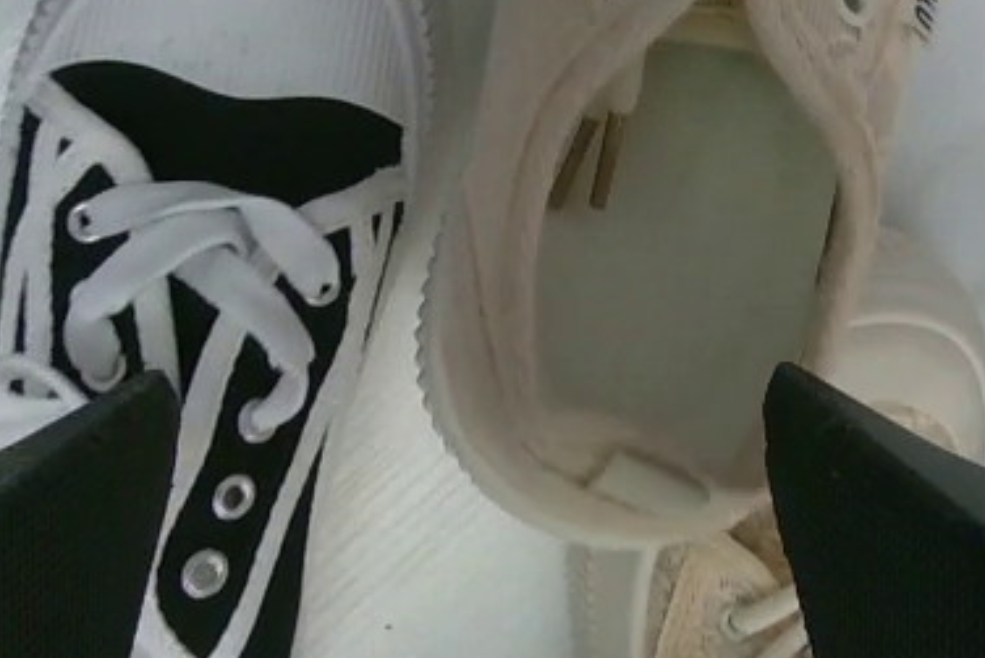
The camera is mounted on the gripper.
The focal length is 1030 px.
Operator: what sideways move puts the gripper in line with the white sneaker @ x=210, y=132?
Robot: 0.050 m to the left.
